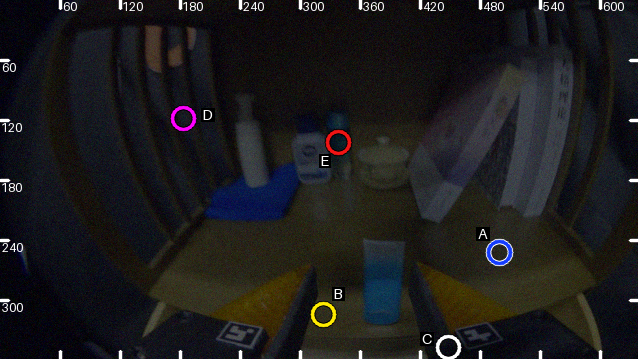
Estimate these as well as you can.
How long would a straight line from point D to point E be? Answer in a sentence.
From point D to point E it is 27.0 cm.
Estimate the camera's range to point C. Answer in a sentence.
From where the picture was taken, point C is about 5.6 cm away.
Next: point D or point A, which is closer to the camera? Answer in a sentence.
From the camera's viewpoint, the closer of point D and point A is point A.
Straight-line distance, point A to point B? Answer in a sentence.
Measured in 3D, the distance from point A to point B is 20.5 cm.
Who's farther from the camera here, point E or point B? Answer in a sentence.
Of point E and point B, the one farther from the camera is point E.
